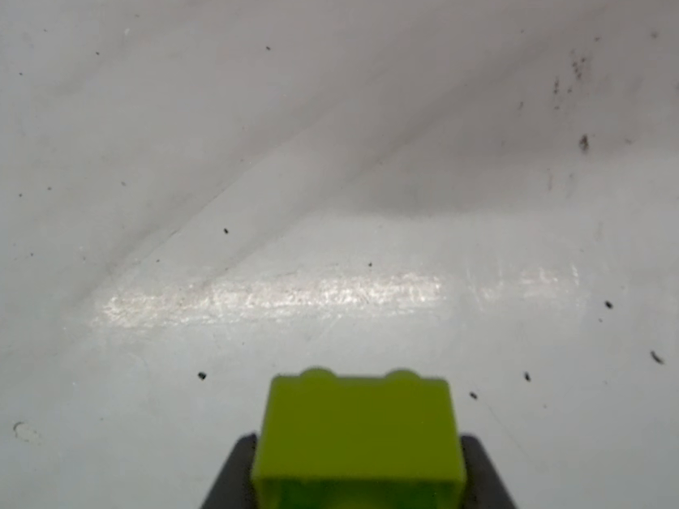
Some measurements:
Question: Please report the distance between the lens and the spot at (162, 288).
Answer: 17 centimeters from the camera.

Question: How far off is the lime green cube seen at (358, 487) from whoever took this picture?
Answer: About 9 centimeters.

Question: How far is it from the spot at (486, 258) over to the lime green cube seen at (358, 487)?
Answer: 8 centimeters

